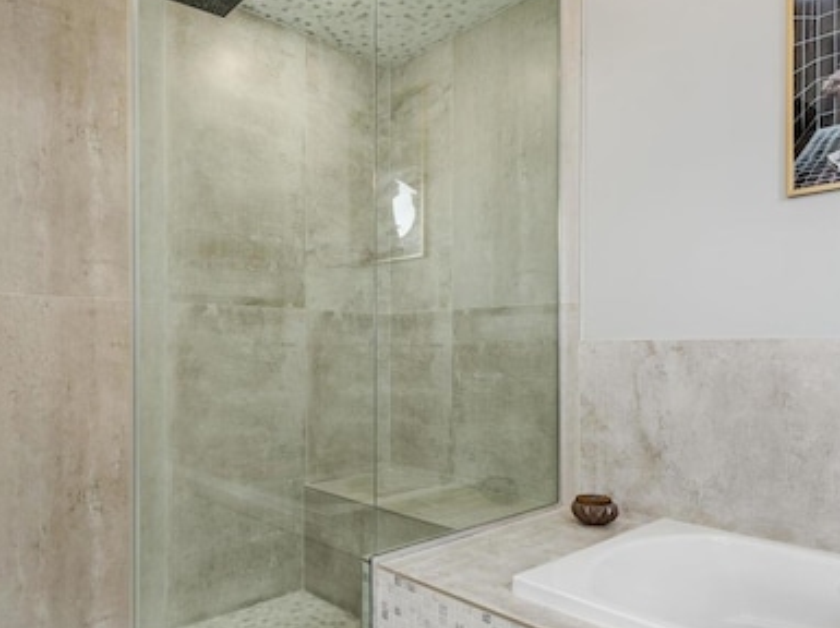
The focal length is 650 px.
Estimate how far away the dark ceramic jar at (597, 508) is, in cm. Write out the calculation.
Endpoints: (570, 508), (618, 508)
True size ≈ 16.0 cm
Size in pixels = 618 − 570 = 48 px
Distance from the camera = focal length × true size / size in pixels = 650 × 16.0 / 48 = 216.7 cm
